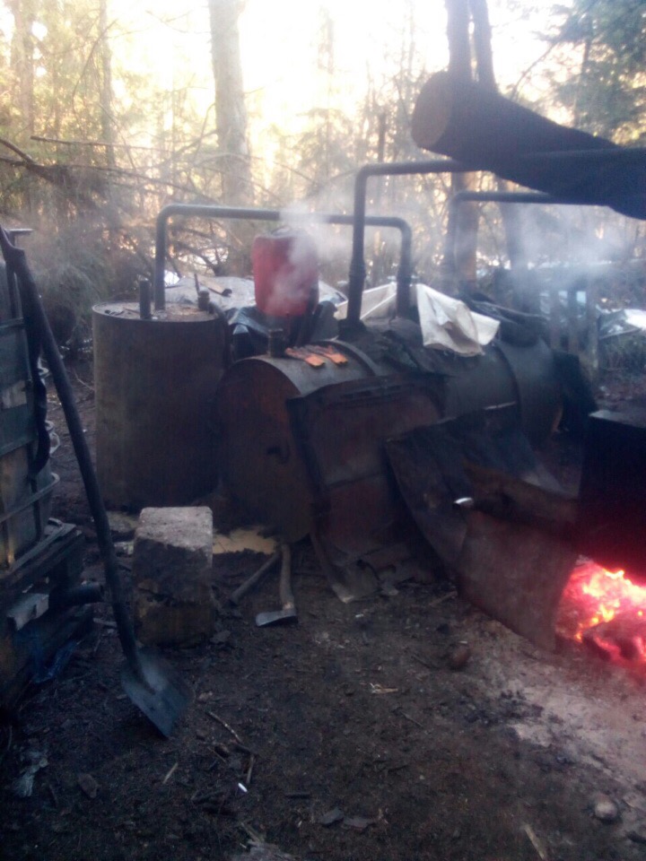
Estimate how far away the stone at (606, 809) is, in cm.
277.7
